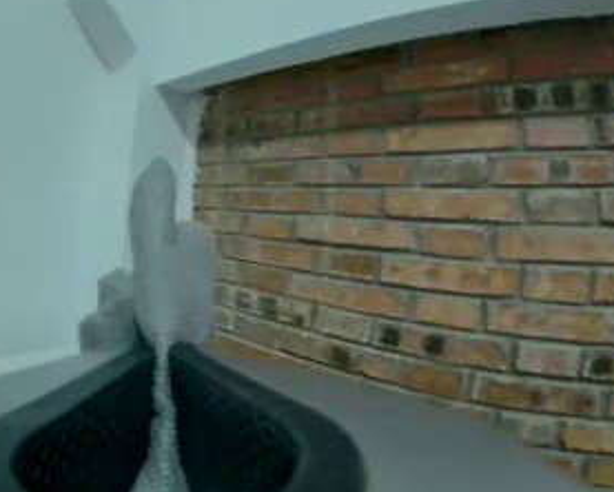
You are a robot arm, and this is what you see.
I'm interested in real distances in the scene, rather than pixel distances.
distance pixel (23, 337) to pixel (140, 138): 0.571 m
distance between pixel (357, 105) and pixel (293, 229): 0.288 m
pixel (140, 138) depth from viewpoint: 0.693 m
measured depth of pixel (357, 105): 0.674 m
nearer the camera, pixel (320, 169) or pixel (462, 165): Pixel (462, 165)
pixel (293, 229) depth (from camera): 0.738 m
